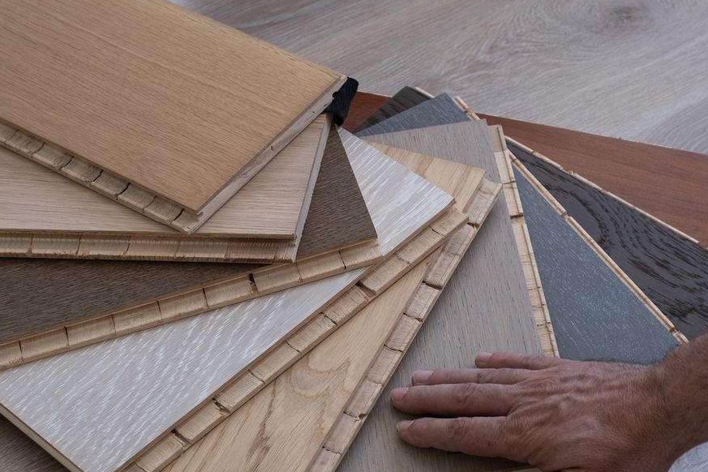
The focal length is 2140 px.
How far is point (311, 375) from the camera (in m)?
1.33
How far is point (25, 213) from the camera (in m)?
1.35
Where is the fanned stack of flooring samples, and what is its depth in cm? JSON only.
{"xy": [233, 248], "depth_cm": 134.3}
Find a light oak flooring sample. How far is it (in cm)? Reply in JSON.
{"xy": [60, 212], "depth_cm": 134.7}
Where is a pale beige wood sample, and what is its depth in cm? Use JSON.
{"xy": [208, 353], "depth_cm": 131.6}
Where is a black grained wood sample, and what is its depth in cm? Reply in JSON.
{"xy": [650, 251], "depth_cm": 144.2}
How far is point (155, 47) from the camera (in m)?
1.44
